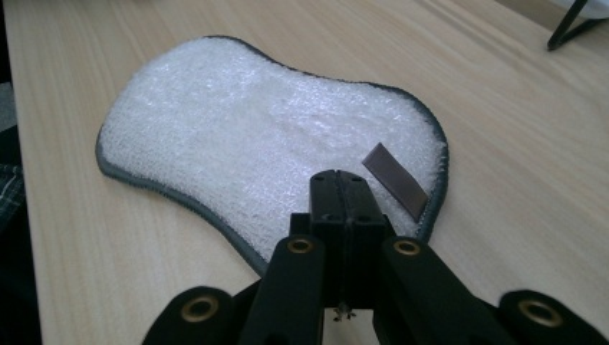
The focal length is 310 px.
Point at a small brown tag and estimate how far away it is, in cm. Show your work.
Pixel: (392, 178)
Edge pixels: (371, 152), (422, 208)
Size in the image = sqrt((422 - 371)**2 + (208 - 152)**2) = 76 px
Actual size ~ 2.8 cm
Depth = focal length * actual size / size in the image = 310 * 2.8 / 76 = 11.4 cm
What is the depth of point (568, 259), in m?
0.111
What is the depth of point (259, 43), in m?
0.192
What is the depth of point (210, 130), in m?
0.149
